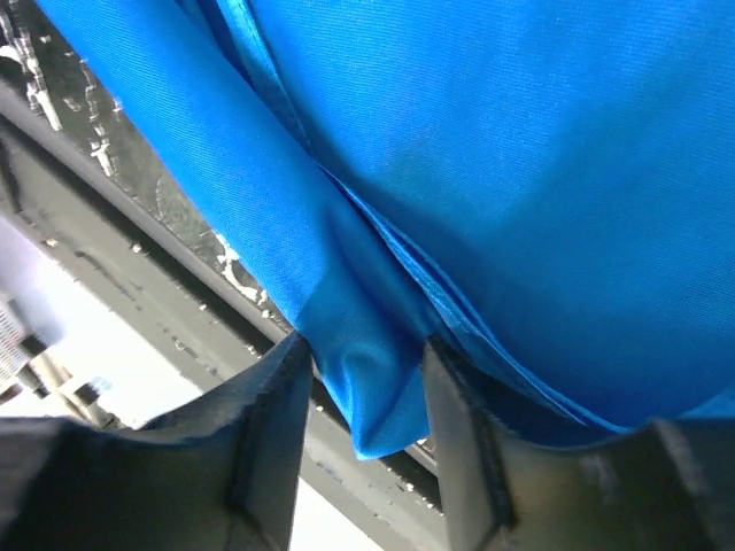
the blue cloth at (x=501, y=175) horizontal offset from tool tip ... 3.1 centimetres to the right
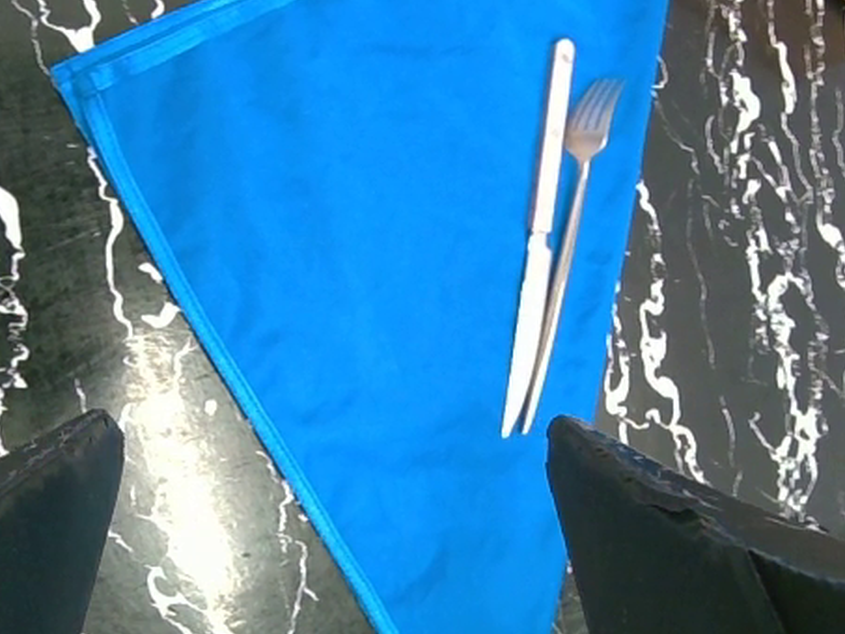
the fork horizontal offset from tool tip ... 14.2 centimetres to the right
